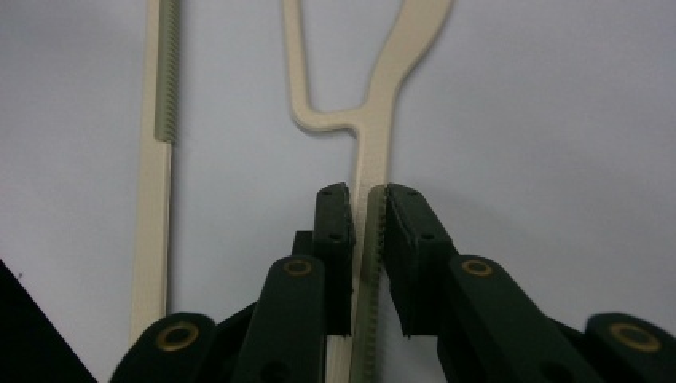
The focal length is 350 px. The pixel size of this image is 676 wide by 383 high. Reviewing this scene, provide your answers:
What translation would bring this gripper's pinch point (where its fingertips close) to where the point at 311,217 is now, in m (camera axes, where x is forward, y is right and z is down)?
(-0.016, -0.016, 0.001)

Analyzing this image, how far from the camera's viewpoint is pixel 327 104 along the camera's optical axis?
124 mm

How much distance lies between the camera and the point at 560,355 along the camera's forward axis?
0.155 feet

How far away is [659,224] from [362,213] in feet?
0.29

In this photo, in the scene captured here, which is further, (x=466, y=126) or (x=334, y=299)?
(x=466, y=126)

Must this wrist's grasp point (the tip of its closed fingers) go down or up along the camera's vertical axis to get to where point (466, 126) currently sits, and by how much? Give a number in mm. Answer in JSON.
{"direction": "up", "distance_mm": 25}

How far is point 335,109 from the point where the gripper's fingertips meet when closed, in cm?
3.6

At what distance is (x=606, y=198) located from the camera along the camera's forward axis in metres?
0.10

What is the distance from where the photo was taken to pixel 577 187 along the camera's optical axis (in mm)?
106

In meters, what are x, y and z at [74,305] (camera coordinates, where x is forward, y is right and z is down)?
(0.099, -0.075, 0.033)

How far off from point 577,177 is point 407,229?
68mm

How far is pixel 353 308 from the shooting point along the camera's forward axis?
0.09 meters

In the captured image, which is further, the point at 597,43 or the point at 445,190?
the point at 597,43

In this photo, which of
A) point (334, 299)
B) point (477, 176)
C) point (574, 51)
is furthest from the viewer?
point (574, 51)

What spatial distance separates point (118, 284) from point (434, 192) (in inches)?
3.67

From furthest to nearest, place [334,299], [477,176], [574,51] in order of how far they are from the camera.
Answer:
[574,51]
[477,176]
[334,299]

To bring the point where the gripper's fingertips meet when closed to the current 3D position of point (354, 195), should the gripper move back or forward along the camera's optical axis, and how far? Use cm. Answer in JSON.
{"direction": "back", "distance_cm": 1.8}

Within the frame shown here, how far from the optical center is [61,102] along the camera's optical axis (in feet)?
0.41

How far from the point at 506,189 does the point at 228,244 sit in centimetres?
8.5

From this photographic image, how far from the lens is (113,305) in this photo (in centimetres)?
9.8

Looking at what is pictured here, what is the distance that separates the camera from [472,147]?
0.10m

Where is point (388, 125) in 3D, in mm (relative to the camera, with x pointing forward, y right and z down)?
(98, 14, -19)

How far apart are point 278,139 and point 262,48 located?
49mm

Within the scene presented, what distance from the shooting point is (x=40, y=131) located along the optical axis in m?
0.12

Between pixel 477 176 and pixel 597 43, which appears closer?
pixel 477 176

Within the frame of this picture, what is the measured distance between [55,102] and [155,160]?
5.5 cm

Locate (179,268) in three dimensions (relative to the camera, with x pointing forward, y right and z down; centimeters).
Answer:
(9.9, -4.5, 2.2)
